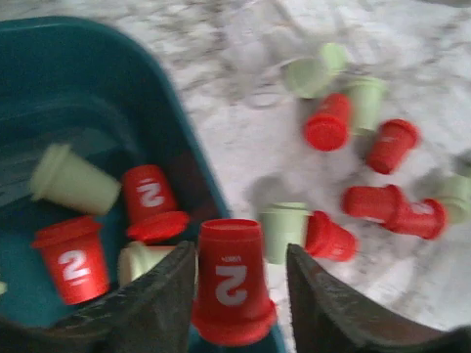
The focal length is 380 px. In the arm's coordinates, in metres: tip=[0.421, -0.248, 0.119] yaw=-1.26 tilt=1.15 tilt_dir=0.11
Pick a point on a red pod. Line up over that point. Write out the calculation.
Red pod: pixel (233, 306)
Spot straight below the gripper: (229, 250)
Error right in the picture: about -0.004 m
Error up in the picture: about -0.021 m
Picture right, in the arm's axes = (cos(yaw), sin(yaw)) = (cos(-1.26), sin(-1.26)) = (0.306, -0.952)
Picture up, in the arm's axes = (-sin(yaw), cos(yaw)) = (0.952, 0.306)
Move = error right * picture right + error up * picture up = -0.004 * (0.306, -0.952) + (-0.021) * (0.952, 0.306) = (-0.021, -0.003) m
Target = tip + move = (0.421, -0.248) + (-0.021, -0.003) = (0.400, -0.251) m
Length of the move = sqrt((-0.021)^2 + (-0.003)^2) = 0.021 m
Lined up already (within 0.02 m)? 0.021 >= 0.02, so no
